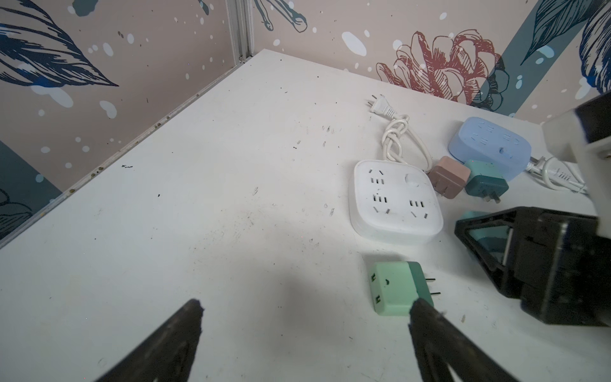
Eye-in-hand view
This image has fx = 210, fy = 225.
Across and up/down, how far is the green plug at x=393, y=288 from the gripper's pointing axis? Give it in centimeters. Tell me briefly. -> You'd move 8.0 centimeters to the right and 7.3 centimeters down.
